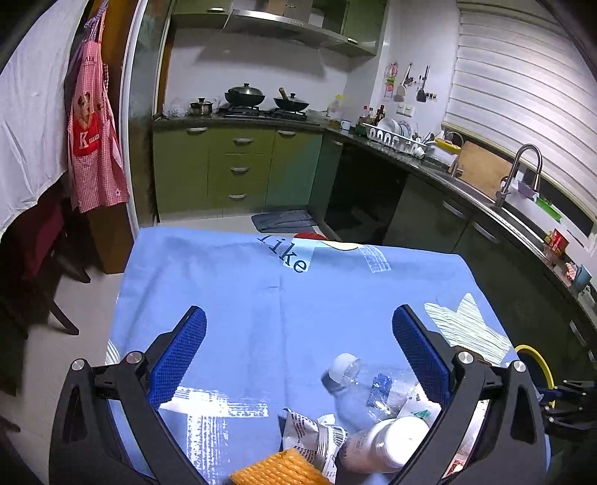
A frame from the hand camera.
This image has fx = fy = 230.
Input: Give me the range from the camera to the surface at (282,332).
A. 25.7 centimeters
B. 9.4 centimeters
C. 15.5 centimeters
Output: A.
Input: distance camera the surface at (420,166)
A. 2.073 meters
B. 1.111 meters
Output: B.
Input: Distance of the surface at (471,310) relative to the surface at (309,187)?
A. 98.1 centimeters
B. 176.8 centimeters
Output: B.
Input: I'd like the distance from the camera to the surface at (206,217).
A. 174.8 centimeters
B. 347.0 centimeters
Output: A.
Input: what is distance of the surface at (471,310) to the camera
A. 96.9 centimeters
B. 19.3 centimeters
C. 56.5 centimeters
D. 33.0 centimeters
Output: D.
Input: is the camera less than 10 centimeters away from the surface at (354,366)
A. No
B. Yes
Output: A.
